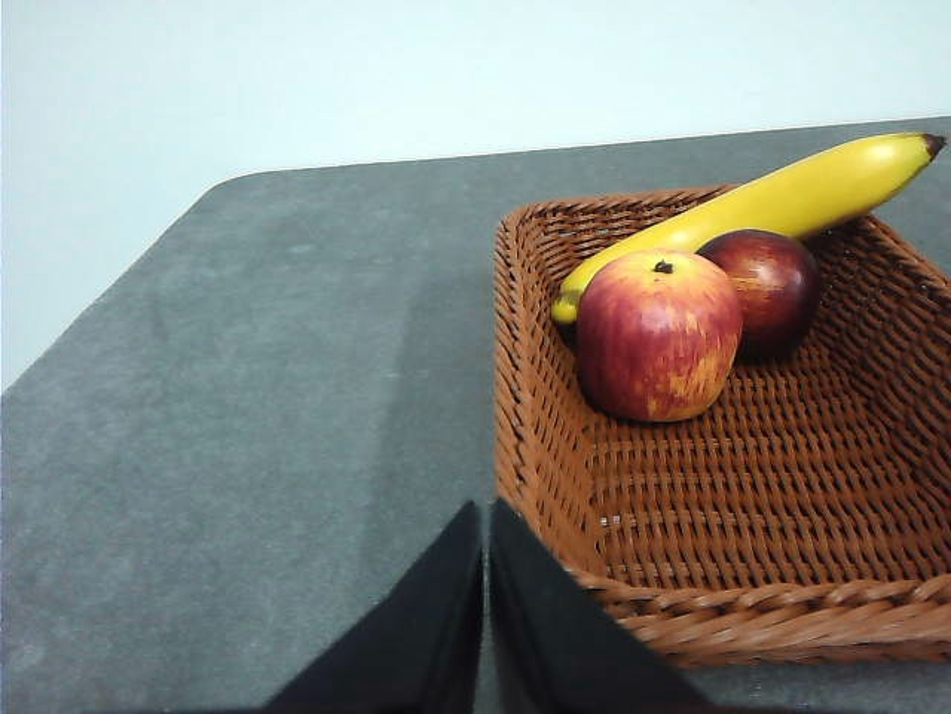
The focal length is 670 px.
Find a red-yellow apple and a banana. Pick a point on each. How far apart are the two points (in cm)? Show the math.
Red-yellow apple: at (659, 311), depth ≈ 27.0 cm
Banana: at (837, 185), depth ≈ 32.7 cm
Offset across the image ≈ 11.9 cm
Depth offset = 32.7 - 27.0 = 5.7 cm
Distance = √(offset across the image² + depth offset²) = √(11.9² + 5.7²) = 13.2 cm
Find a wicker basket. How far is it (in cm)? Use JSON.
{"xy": [774, 527], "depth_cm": 25.4}
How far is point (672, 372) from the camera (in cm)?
27.5
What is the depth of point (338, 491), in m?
0.298
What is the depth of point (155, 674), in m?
0.231
